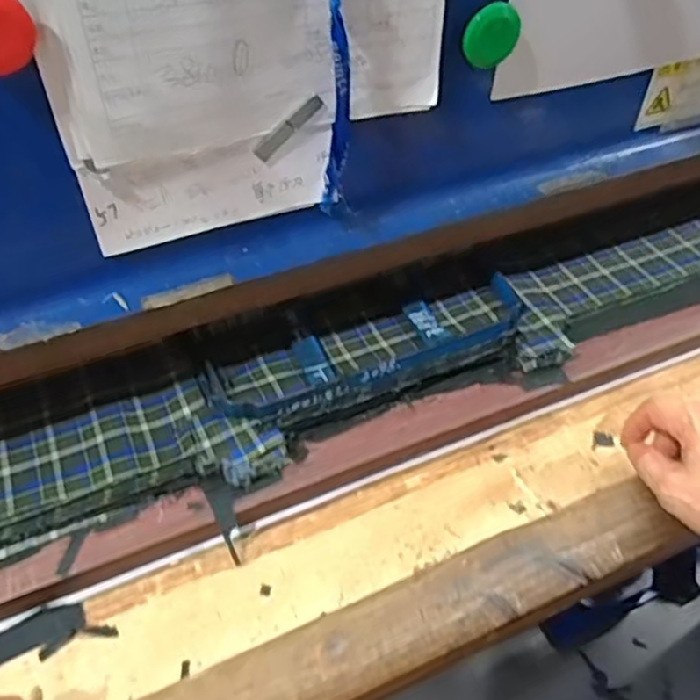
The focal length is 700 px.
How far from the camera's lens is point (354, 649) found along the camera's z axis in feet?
1.330

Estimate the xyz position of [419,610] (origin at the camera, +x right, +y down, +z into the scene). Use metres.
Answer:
(0.042, 0.158, 0.421)

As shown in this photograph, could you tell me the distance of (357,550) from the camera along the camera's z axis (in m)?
0.485

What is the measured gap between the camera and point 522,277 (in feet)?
2.016

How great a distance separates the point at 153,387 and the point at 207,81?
0.240 m

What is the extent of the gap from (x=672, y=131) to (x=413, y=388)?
1.014 feet

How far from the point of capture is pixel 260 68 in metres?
0.388

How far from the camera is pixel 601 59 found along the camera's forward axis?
49.5 cm

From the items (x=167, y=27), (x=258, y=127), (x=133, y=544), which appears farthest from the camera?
(x=133, y=544)

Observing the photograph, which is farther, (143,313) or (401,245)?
(401,245)

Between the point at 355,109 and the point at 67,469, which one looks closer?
the point at 355,109

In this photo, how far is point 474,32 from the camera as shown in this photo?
0.426m

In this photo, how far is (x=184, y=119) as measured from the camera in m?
0.393

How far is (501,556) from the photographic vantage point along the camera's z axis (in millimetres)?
443

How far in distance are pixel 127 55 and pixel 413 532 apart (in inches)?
13.74

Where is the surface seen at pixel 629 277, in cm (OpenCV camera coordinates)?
(25.0, -6.5, 62.1)

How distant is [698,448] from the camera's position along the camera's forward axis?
0.437 m

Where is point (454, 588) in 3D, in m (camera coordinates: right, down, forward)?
(0.065, 0.148, 0.430)

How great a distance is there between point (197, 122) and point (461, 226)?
20.8cm

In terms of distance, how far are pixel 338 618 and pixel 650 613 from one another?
1.260m

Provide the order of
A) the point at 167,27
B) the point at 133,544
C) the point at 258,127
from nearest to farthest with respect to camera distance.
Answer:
the point at 167,27 → the point at 258,127 → the point at 133,544

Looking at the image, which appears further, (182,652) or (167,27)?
(182,652)

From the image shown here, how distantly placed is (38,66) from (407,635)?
36.8cm
